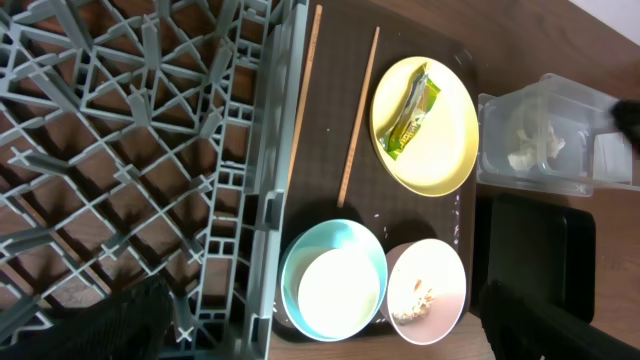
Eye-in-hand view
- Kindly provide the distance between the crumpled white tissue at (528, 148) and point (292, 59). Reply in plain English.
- The distance is about 0.353 m.
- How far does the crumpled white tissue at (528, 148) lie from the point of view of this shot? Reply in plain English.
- 0.436 m.
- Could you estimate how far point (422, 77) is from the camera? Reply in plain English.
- Somewhere near 0.424 m.
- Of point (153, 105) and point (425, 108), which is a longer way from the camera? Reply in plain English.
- Probably point (425, 108).
